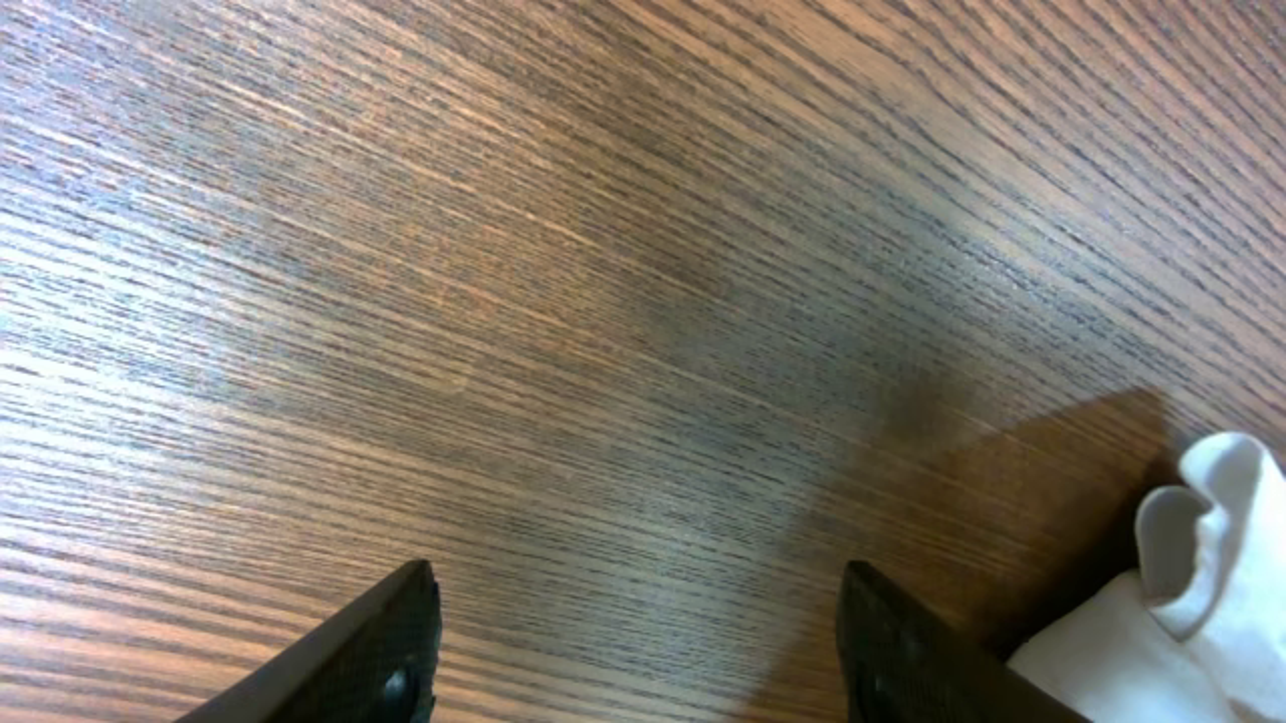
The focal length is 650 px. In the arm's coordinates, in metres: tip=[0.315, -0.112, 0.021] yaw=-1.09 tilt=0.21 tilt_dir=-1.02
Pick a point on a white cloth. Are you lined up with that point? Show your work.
White cloth: pixel (1168, 651)
Spot straight below the gripper: (602, 462)
Gap right in the picture ≈ 0.134 m
Gap up in the picture ≈ -0.059 m
Picture right, in the arm's axes = (cos(yaw), sin(yaw)) = (cos(-1.09), sin(-1.09)) = (0.462, -0.887)
Picture up, in the arm's axes = (-sin(yaw), cos(yaw)) = (0.887, 0.462)
Move = gap right × picture right + gap up × picture up = 0.134 × (0.462, -0.887) + (-0.059) × (0.887, 0.462) = (0.010, -0.146) m
Goal = tip + move = (0.315, -0.112) + (0.010, -0.146) = (0.325, -0.258) m
Distance to move = √(0.010² + (-0.146)²) = 0.146 m
Lined up (within 0.02 m)? 0.146 ≥ 0.02, so no
